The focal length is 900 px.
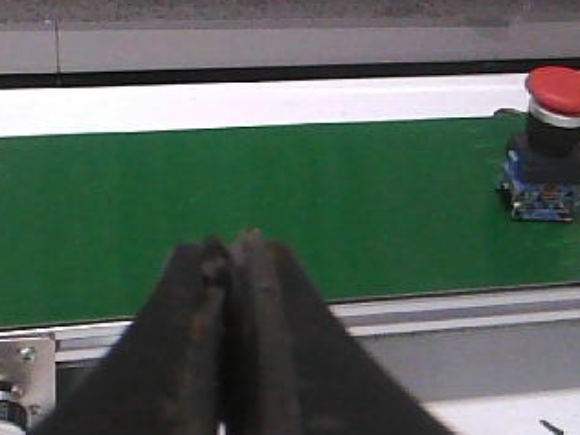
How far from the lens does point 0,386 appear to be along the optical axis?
396 millimetres

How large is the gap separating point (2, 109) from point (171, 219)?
0.841ft

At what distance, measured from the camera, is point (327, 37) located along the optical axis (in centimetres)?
71.1

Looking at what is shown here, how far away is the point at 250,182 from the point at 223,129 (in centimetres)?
5.4

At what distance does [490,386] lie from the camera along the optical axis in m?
0.487

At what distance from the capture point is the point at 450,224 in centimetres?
47.2

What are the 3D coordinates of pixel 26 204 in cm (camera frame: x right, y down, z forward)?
(-13.4, -0.6, 45.4)

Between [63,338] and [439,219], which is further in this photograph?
[439,219]

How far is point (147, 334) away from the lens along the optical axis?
9.4 centimetres

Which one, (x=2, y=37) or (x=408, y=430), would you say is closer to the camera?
(x=408, y=430)

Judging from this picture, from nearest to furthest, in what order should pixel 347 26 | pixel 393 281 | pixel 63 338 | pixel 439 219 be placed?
pixel 63 338 → pixel 393 281 → pixel 439 219 → pixel 347 26

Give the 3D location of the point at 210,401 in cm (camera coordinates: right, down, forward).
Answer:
(-0.7, 1.7, 8.6)

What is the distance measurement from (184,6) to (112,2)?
0.053 metres

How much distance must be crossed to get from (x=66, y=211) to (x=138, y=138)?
7.7 centimetres

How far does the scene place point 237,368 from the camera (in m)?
0.108

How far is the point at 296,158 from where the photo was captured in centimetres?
50.9

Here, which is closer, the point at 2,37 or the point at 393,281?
the point at 393,281

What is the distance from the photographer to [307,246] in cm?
45.0

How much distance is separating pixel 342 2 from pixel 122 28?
170mm

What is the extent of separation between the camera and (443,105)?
71.0cm

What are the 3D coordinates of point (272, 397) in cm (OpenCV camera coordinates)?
(-0.2, 1.6, 8.4)

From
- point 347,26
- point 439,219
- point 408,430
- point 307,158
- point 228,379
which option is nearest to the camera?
point 408,430

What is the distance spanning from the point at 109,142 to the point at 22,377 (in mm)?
155
